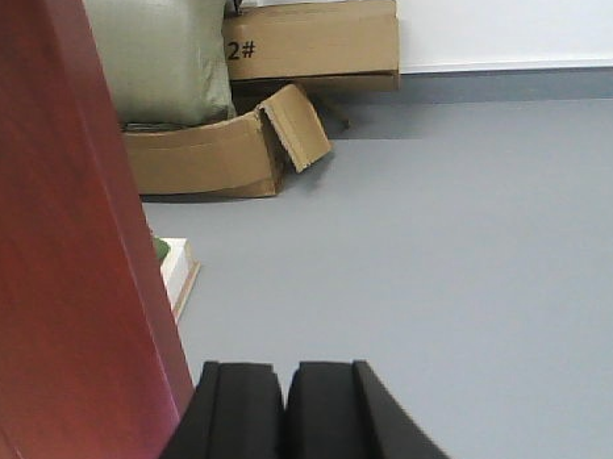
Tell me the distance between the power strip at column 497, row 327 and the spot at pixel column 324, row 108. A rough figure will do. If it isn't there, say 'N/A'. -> N/A
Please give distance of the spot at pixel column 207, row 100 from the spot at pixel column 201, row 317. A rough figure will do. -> It's about 0.6 m.
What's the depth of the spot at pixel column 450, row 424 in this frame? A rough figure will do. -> 1.2 m, roughly.
